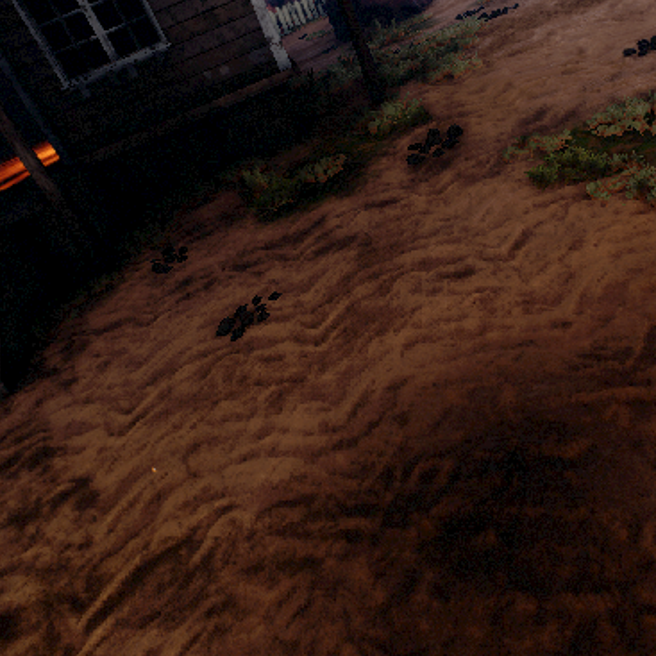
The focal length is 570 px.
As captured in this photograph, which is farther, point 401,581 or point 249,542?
point 249,542

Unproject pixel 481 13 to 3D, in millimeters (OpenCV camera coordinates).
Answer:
(3127, -6407, 10562)

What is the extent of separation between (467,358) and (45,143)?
35.7ft

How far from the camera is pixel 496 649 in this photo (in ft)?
6.85

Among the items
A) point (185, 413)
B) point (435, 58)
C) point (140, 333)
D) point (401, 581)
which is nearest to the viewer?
point (401, 581)

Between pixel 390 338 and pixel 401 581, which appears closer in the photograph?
pixel 401 581

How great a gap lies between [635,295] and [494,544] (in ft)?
5.37

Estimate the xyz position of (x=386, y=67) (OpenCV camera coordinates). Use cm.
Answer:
(100, -441, 900)

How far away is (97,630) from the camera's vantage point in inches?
112

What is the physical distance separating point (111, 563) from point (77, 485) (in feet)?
2.79

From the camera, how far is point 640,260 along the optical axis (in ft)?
10.7

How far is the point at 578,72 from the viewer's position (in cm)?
611

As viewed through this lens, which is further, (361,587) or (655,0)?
(655,0)

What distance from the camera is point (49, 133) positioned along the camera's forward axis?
7.39 m

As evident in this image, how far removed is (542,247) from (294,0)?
21807 millimetres

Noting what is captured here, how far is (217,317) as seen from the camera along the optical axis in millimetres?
4819

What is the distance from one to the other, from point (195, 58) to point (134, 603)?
652cm

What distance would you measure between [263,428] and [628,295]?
2.22 meters

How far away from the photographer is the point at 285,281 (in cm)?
483

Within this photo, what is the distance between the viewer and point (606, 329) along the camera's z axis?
2.96 meters

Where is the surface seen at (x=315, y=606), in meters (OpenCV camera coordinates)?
(-0.03, 1.08, 2.49)

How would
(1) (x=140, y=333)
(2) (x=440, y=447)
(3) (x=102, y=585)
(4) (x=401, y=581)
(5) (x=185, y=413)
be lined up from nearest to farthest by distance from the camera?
(4) (x=401, y=581) → (2) (x=440, y=447) → (3) (x=102, y=585) → (5) (x=185, y=413) → (1) (x=140, y=333)

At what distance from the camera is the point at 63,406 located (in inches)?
183
